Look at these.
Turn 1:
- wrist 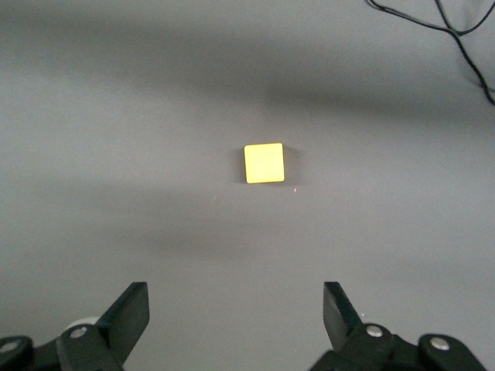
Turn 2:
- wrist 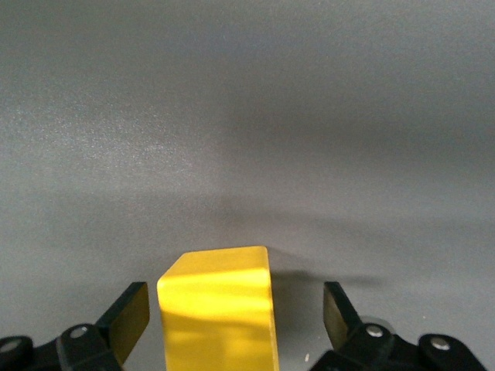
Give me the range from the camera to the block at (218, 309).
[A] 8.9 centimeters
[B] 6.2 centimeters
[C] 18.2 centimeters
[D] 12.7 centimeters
D
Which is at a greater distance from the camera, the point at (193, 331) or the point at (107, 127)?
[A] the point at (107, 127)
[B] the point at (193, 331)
A
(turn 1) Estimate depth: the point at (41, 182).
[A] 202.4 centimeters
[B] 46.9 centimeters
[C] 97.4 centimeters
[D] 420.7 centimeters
B
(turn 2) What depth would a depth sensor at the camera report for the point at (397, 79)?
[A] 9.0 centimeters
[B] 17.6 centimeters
B
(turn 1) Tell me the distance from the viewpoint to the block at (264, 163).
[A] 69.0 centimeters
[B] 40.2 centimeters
B
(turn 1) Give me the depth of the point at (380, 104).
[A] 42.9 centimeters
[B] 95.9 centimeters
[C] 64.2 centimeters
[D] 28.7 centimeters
A
